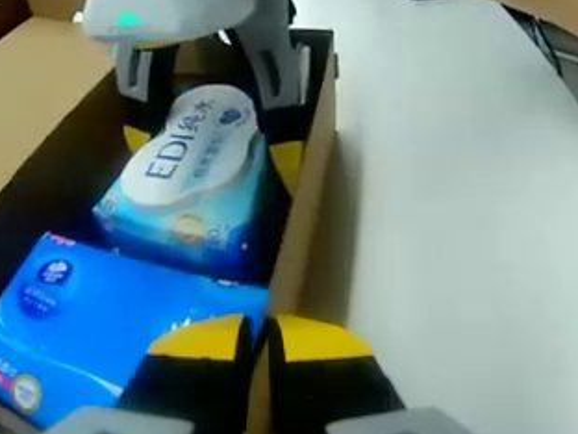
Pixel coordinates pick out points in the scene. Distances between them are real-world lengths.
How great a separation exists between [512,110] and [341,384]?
1.160 feet

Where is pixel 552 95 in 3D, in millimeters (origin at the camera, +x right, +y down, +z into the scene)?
(298, -117, 345)

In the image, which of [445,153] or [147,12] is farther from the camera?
[445,153]

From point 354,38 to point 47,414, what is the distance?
1.593 feet

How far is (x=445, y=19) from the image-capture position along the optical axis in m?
0.479

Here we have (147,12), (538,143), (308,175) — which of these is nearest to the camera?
(147,12)

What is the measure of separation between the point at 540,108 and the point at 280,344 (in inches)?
14.69

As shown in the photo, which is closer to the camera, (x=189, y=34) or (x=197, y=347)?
(x=197, y=347)

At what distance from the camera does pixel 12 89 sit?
0.214 m

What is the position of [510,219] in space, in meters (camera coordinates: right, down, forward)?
(0.162, 0.009, 0.253)

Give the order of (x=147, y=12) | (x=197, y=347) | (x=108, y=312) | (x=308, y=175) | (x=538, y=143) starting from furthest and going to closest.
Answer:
1. (x=538, y=143)
2. (x=308, y=175)
3. (x=108, y=312)
4. (x=147, y=12)
5. (x=197, y=347)

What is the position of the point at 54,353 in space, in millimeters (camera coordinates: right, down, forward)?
(-98, 64, 139)

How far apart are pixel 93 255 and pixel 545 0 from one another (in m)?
0.341

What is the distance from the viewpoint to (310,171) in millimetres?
214

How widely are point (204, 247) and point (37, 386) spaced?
0.355ft

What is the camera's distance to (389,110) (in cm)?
34.6

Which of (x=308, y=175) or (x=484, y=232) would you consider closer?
(x=308, y=175)

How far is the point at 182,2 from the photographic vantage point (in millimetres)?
122

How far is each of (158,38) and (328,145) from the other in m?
0.173

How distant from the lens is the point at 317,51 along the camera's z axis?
25.3 centimetres

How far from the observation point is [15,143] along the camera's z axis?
0.612 ft

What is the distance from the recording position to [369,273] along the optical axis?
0.239 metres

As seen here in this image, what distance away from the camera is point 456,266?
23.5 centimetres
